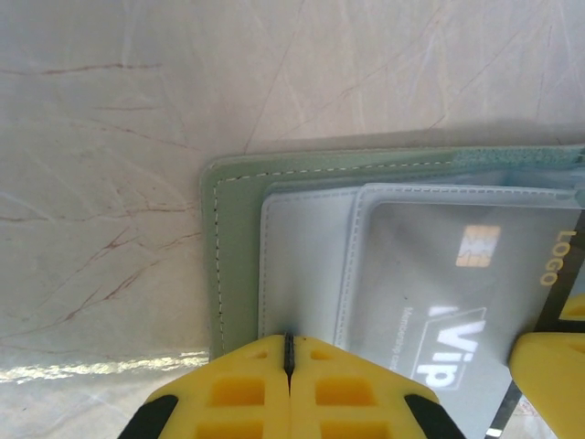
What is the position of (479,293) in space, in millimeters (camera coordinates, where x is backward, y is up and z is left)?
(-89, -18, -48)

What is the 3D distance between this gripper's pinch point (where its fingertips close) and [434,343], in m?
0.039

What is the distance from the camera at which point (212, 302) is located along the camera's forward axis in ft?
0.271

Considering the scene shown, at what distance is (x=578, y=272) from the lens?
8.6cm

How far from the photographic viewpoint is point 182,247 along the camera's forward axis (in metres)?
0.075

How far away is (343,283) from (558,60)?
0.254ft

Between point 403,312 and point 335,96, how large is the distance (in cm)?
5.5

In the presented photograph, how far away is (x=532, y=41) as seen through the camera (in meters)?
0.083

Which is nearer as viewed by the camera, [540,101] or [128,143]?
[128,143]

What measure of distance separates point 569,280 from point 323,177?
6.8 centimetres

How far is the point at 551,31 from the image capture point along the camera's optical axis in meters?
0.084

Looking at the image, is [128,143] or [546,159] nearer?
[128,143]

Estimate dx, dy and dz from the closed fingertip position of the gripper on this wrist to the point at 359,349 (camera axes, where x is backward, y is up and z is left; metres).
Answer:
(-0.002, 0.001, -0.018)

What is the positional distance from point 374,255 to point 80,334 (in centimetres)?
6.6

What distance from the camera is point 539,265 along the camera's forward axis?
8.6 cm

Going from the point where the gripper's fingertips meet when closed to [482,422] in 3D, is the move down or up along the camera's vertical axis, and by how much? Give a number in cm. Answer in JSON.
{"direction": "down", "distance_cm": 3.0}

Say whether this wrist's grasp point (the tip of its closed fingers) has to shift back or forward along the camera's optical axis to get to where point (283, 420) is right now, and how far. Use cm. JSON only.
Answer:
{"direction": "back", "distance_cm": 3.8}

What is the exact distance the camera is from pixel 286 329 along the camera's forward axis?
8.8 cm

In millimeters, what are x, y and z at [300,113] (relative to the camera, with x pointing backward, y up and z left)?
(-71, 21, -3)

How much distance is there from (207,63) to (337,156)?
3.1cm

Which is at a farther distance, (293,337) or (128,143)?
(293,337)

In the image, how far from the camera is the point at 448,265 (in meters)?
0.085

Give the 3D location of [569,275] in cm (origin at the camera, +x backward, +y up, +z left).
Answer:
(-8.7, -1.3, -6.9)

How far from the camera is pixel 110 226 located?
0.068m
